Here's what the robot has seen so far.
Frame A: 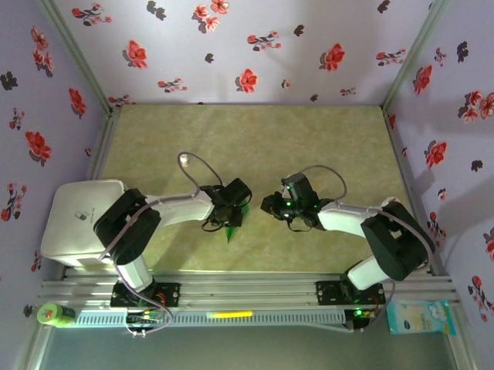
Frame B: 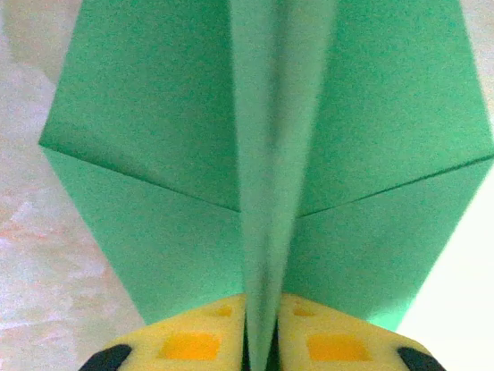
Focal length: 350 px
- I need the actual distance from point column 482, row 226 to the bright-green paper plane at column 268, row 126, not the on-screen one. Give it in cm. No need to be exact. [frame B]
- 7 cm.
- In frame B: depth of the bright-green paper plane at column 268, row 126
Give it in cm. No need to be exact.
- 8 cm.
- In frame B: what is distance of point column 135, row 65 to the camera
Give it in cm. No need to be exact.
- 8 cm.
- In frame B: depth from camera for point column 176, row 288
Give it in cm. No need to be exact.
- 9 cm.
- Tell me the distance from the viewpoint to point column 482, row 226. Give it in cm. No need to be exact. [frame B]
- 9 cm.
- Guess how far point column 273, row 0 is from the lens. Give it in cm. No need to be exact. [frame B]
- 8 cm.
